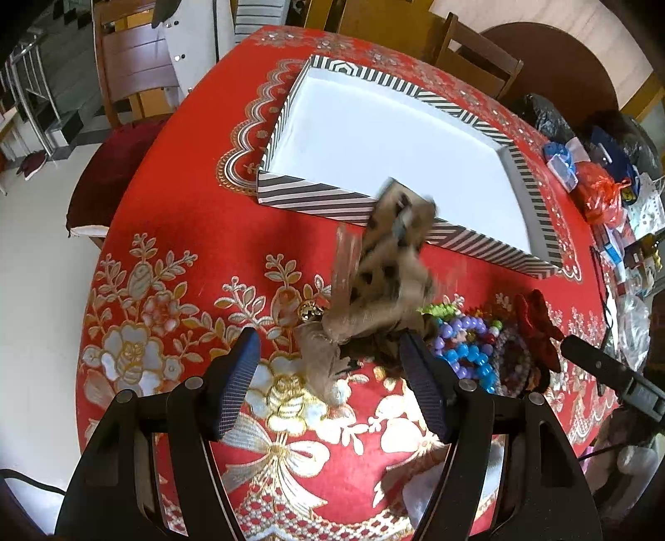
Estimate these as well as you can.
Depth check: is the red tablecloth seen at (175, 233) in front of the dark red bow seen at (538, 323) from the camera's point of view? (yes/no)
yes
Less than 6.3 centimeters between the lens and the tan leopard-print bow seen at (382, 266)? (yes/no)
no
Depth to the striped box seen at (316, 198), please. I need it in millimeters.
The striped box seen at (316, 198) sits about 163 millimeters away.
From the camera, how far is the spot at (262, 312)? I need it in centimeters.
Its depth is about 15.2 centimeters.
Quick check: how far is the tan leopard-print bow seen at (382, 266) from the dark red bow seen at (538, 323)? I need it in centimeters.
Close to 20.7 centimeters.
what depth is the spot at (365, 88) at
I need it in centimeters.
Approximately 26.9 centimeters.
